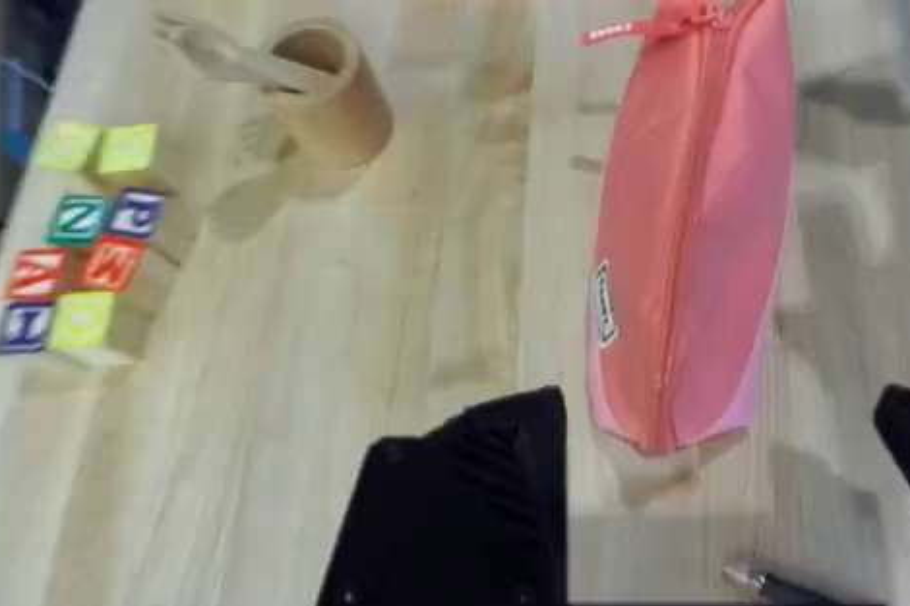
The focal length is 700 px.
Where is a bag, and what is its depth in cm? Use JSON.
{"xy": [703, 142], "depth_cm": 30.8}
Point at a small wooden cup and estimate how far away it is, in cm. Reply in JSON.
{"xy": [337, 119], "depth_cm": 37.9}
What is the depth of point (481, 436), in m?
0.142
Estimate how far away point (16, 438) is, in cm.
37.5
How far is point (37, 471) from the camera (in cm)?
36.8
